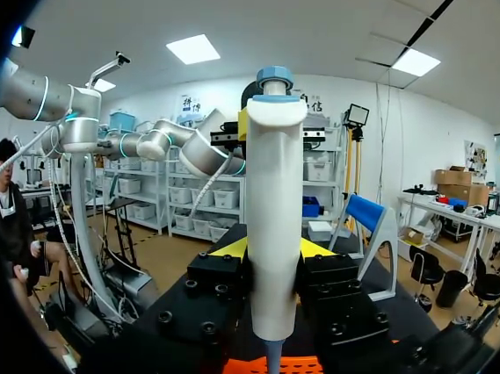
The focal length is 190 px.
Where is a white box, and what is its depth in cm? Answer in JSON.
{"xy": [227, 199], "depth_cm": 230.1}
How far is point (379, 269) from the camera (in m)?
0.522
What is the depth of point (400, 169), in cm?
256.8
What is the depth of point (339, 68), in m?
2.377
